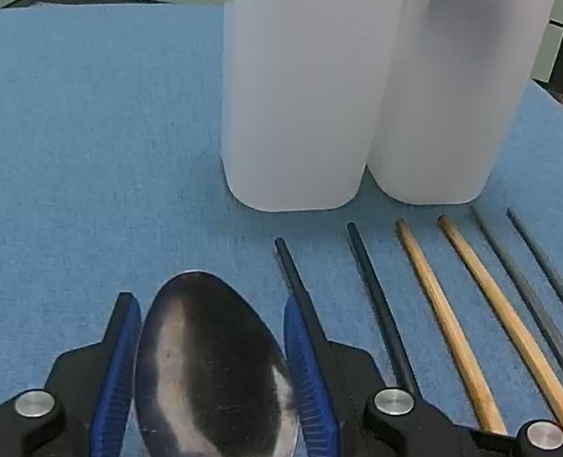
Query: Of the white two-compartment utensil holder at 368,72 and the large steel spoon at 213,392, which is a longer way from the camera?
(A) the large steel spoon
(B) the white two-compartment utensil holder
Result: B
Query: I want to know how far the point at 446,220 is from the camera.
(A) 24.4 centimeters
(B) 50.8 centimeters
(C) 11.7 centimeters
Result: A
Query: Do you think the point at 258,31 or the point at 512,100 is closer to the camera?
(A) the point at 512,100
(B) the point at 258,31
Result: B
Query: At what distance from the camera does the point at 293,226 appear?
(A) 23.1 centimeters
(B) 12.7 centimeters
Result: A
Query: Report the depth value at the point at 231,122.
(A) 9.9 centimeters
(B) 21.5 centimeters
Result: B
